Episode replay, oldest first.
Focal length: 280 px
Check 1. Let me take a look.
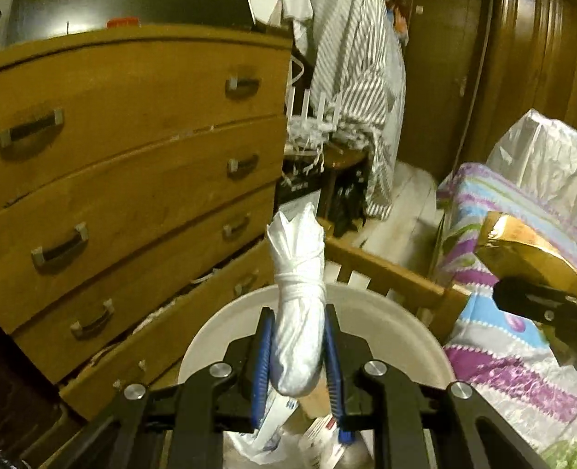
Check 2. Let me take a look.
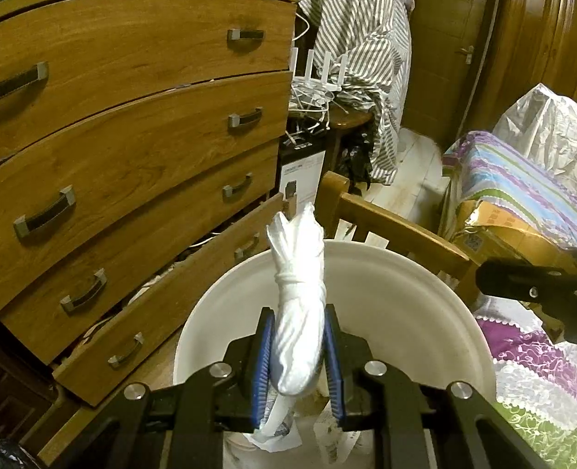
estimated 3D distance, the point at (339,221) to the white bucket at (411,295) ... 151 mm
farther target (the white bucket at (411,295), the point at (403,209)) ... the point at (403,209)
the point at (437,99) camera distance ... 2080 mm
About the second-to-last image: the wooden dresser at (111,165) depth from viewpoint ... 375 mm
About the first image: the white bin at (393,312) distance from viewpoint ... 282 mm
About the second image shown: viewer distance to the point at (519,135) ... 1194 mm
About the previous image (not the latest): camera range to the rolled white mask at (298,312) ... 98 mm
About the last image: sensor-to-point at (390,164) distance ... 1383 mm
